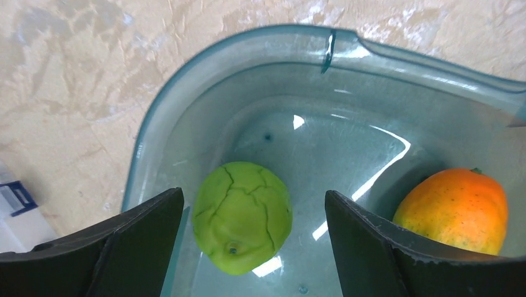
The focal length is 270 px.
**Question:** If I put my fingers on the right side of the cracked green apple at (x=242, y=216), from the camera's view, are they between the cracked green apple at (x=242, y=216) and the green-orange mango at (x=456, y=210)? Answer in JSON.
**Answer:** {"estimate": "yes"}

**Question:** Pulling the green-orange mango at (x=456, y=210) toward the side edge of the photo it's closest to: left or right? Answer in JSON.
**Answer:** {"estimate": "right"}

